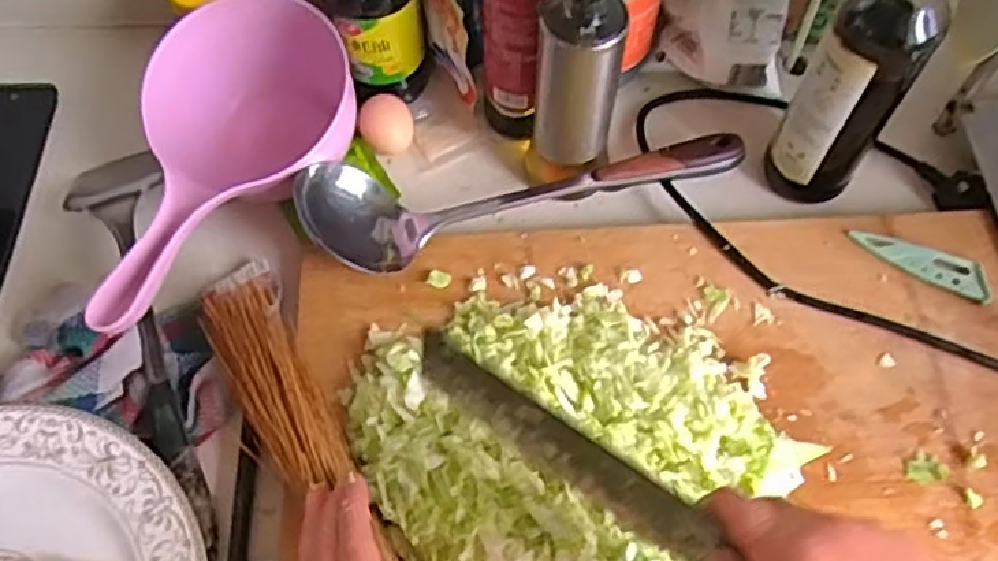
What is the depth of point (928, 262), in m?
0.568
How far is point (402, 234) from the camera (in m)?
0.563
